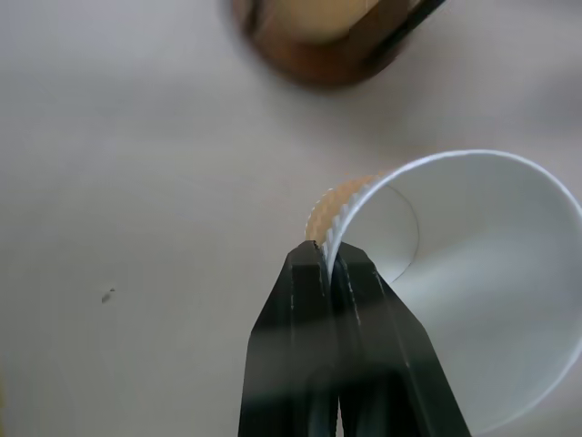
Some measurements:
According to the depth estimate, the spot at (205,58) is 17.4 centimeters from the camera.
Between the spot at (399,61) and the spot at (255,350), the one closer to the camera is the spot at (255,350).
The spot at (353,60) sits 18.2 centimeters from the camera.
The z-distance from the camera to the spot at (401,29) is 18.3 centimeters.
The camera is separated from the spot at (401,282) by 15.2 centimeters.
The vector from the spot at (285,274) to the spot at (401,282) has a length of 9.3 centimeters.
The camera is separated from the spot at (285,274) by 7.5 centimeters.
